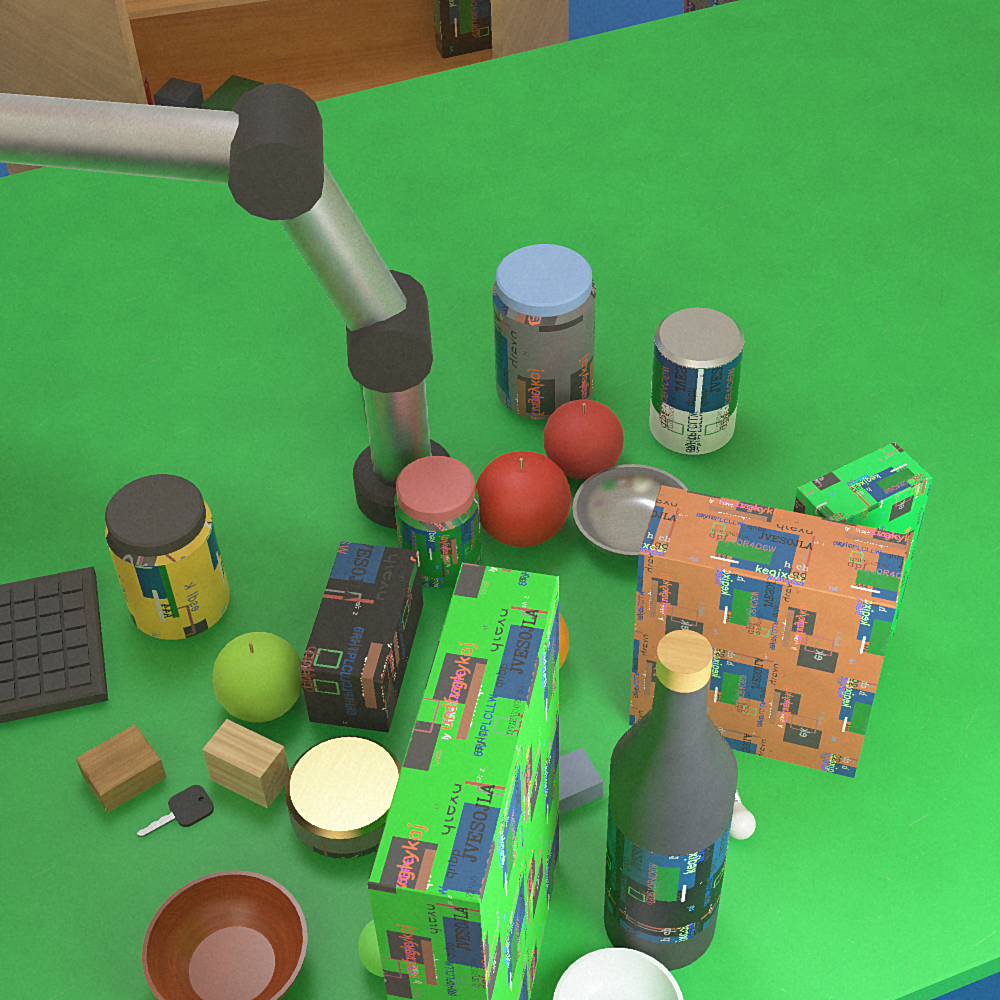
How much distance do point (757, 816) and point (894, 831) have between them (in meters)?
0.096

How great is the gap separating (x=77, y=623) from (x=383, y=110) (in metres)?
0.743

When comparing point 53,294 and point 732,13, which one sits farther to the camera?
point 732,13

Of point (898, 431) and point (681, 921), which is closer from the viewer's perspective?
point (681, 921)

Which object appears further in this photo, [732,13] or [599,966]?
[732,13]

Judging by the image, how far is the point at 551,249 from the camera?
4.493 ft

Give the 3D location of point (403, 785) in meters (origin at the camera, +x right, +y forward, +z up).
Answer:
(-0.048, 0.809, -0.143)

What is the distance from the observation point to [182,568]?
120.7 cm

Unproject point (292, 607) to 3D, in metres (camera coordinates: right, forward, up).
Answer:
(-0.166, 1.288, -0.086)

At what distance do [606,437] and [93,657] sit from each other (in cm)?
44.7

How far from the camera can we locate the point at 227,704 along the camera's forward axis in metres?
1.183

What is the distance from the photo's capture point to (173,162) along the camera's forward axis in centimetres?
110.8

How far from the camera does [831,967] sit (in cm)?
106.9

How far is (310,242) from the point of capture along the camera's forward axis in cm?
113.2

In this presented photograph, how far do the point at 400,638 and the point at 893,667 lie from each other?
37.7 centimetres

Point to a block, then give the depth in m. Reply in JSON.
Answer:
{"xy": [121, 768], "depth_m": 1.159}

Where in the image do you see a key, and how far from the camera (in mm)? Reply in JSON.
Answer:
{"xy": [184, 809], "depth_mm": 1160}

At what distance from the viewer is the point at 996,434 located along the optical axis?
139.6 cm

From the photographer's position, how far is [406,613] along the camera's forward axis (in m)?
1.219
